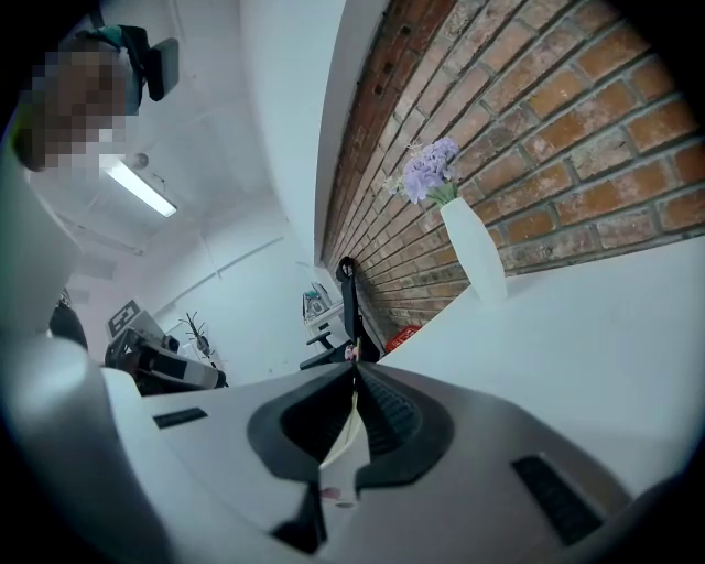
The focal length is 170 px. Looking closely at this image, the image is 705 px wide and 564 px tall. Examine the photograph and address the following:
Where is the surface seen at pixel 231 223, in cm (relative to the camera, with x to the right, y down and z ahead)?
(-216.8, -104.3, 246.8)

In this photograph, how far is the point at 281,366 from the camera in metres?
2.294

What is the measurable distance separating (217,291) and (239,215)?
1385mm

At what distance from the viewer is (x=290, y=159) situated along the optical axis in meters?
0.923

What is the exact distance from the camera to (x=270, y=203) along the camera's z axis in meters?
2.702

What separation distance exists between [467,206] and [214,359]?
10.857 feet

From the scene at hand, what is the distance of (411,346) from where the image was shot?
1.069 ft

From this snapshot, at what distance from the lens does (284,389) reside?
64mm

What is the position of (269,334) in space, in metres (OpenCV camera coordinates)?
(-1.315, 0.811, 2.349)

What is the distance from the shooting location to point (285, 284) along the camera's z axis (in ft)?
8.384

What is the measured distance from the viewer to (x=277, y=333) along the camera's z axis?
7.810 feet

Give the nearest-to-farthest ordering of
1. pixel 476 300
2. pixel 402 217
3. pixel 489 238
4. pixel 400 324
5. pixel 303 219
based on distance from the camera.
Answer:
pixel 489 238 → pixel 476 300 → pixel 402 217 → pixel 400 324 → pixel 303 219

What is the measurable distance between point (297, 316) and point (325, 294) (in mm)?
757

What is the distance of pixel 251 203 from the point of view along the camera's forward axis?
2618 mm

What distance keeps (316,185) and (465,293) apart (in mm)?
818

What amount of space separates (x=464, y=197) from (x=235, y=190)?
3230 millimetres

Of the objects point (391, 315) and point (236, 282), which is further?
point (236, 282)

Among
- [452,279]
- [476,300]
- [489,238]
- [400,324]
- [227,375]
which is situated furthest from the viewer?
[227,375]

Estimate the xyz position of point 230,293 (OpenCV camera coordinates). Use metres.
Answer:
(-1.976, 0.186, 2.303)

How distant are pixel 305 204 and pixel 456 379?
128.9 centimetres

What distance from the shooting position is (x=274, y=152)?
47.76 inches

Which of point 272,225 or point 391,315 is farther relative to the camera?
point 272,225

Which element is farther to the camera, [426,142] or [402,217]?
[402,217]
